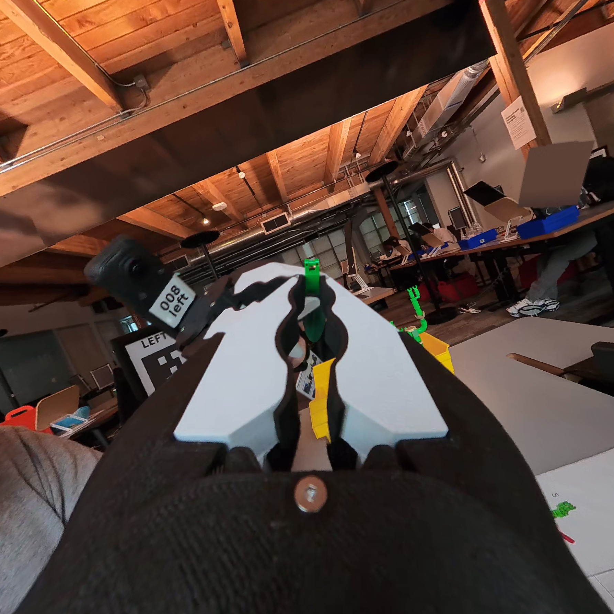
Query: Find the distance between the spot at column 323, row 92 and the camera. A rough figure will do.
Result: around 9 feet
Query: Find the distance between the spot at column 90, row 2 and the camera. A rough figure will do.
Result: around 7 feet
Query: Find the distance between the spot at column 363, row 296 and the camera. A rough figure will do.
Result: around 6 feet
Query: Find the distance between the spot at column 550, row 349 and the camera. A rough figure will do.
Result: around 2 feet
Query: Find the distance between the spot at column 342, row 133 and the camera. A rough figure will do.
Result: around 15 feet
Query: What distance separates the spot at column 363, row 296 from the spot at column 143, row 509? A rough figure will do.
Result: around 6 feet
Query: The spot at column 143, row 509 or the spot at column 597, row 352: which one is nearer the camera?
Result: the spot at column 143, row 509
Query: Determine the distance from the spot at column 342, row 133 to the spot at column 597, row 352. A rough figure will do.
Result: around 16 feet
